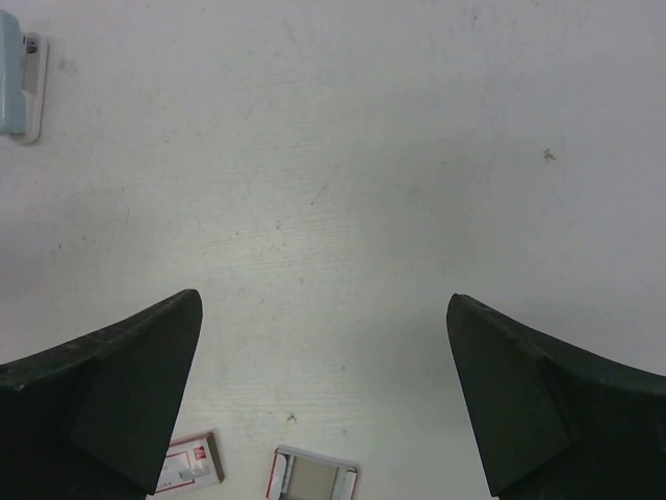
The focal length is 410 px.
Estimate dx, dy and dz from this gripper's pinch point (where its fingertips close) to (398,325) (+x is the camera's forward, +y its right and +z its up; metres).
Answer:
(0.196, 0.059, -0.046)

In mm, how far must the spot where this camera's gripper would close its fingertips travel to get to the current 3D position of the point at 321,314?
204

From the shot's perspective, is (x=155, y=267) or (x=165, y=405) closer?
(x=165, y=405)

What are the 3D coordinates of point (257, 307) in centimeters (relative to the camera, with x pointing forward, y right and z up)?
(35.4, -6.3, -5.1)

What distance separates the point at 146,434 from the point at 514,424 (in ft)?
0.301

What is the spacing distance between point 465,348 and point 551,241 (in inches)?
10.27

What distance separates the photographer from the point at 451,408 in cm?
33.7

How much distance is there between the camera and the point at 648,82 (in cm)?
34.9

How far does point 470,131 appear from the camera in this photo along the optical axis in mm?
355

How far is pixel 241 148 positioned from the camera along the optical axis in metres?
0.367

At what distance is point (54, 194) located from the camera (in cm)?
37.5

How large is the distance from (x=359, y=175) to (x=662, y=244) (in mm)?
259

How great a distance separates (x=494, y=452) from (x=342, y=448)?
10.27 inches

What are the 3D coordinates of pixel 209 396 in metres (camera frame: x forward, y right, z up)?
(0.351, -0.104, -0.127)

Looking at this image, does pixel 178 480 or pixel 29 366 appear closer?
pixel 29 366

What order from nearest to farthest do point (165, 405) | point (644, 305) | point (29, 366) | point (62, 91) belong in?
point (29, 366)
point (165, 405)
point (644, 305)
point (62, 91)

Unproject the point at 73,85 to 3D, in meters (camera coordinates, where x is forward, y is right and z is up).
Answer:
(0.382, -0.243, 0.153)

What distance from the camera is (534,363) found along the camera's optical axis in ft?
0.284

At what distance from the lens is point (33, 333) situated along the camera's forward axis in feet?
1.199

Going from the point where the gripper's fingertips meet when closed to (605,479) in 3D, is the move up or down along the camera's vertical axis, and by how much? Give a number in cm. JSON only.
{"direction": "down", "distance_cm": 2.0}

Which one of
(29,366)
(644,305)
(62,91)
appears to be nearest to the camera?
(29,366)

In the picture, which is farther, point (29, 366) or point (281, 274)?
point (281, 274)

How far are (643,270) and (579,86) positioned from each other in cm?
16.5

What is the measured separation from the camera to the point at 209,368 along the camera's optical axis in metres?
0.353

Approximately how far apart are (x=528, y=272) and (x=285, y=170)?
22.5cm

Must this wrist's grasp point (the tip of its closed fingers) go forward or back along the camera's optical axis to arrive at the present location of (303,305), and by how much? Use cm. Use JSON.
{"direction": "forward", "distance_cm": 20.3}

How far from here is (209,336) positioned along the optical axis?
0.355 metres
